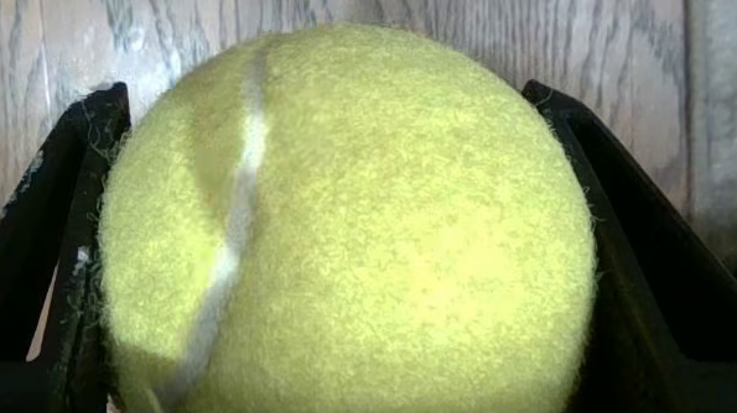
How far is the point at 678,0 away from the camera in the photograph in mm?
551

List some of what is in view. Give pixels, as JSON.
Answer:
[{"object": "tennis ball", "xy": [343, 288]}]

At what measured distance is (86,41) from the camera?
50.2 cm

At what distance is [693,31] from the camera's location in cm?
55.2

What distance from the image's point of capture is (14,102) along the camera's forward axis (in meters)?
0.503

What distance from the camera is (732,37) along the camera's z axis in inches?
21.79

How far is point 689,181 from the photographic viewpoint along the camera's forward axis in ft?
1.872

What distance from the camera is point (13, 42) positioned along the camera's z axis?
0.496m
